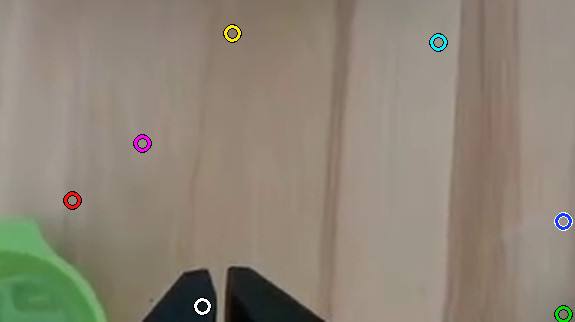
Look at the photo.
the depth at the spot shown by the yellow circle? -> 0.236 metres
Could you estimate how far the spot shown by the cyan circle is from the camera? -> 0.255 metres
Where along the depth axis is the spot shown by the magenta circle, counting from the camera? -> 0.225 metres
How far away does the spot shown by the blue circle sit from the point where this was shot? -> 0.261 metres
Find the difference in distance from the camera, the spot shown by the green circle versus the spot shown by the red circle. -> 0.041 metres
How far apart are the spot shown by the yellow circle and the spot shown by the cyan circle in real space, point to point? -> 0.077 metres
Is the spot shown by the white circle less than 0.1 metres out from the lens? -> Yes
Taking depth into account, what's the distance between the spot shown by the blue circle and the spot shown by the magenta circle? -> 0.159 metres
